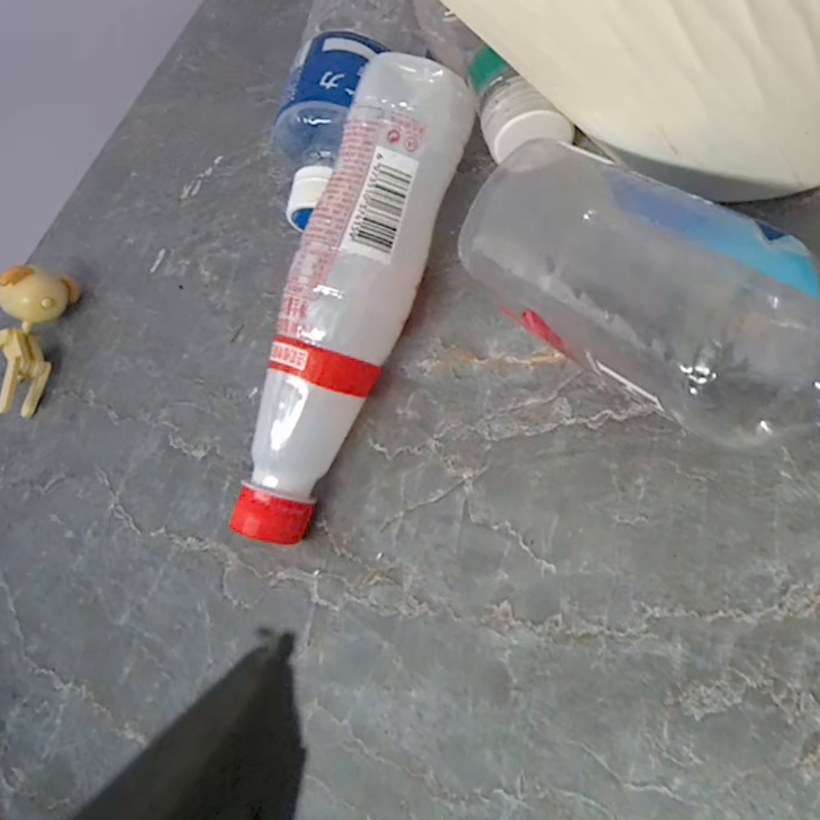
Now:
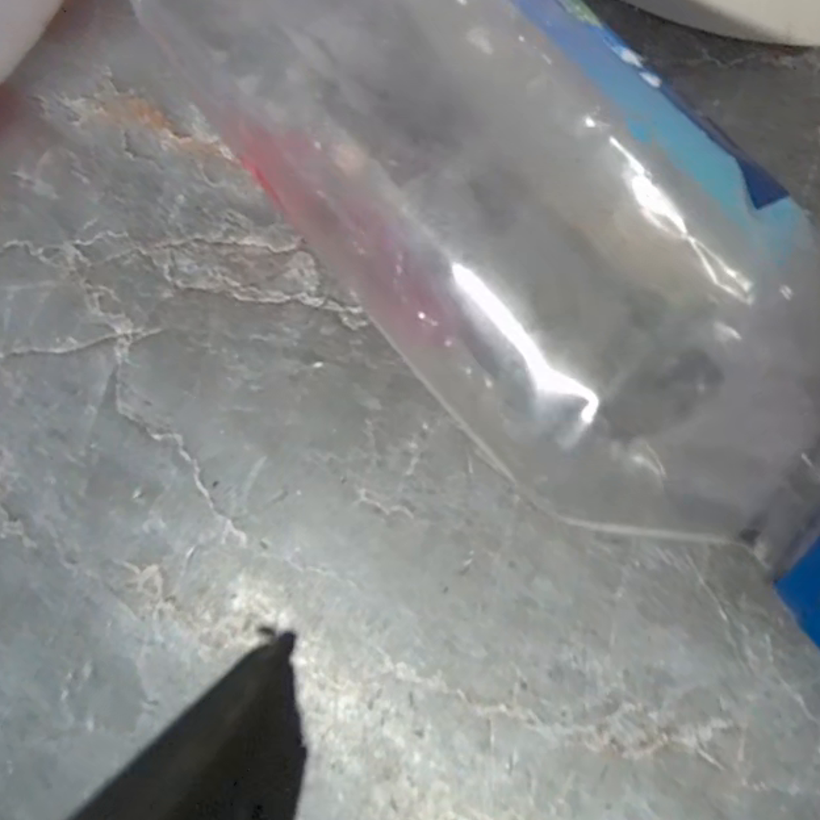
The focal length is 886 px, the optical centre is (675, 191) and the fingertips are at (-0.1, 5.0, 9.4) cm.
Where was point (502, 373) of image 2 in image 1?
[659, 373]
